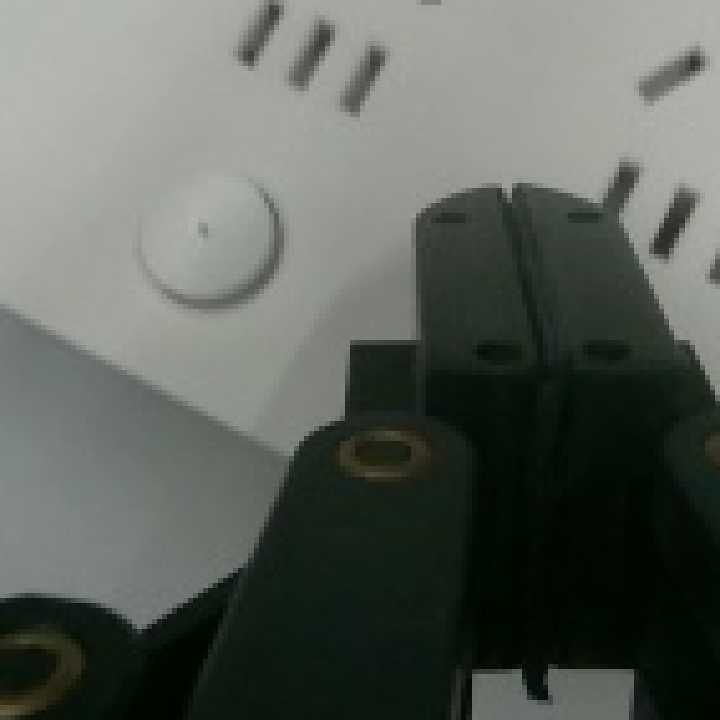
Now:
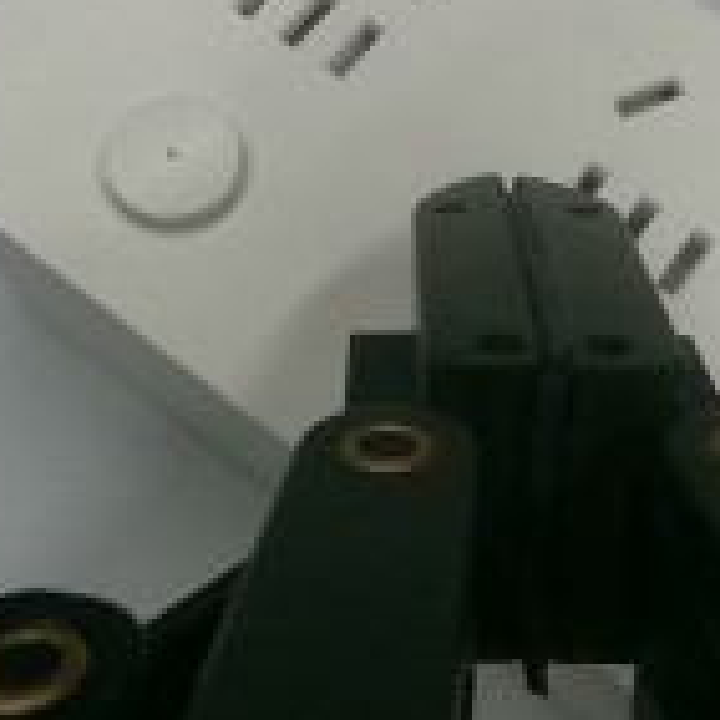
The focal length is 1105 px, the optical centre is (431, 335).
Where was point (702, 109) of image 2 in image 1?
out of view
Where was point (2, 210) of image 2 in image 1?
out of view
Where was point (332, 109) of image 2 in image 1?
out of view
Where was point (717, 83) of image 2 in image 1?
out of view
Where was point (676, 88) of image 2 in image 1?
out of view
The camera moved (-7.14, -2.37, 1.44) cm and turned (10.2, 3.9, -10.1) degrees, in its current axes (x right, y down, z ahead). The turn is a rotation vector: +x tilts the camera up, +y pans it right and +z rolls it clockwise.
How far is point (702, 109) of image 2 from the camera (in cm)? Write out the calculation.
Same point in image 1: out of view, so can't triangulate
Depth by eye ~ 11.8 cm
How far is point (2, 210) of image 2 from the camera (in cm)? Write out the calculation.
Same point in image 1: out of view, so can't triangulate
Depth by eye ~ 11.2 cm
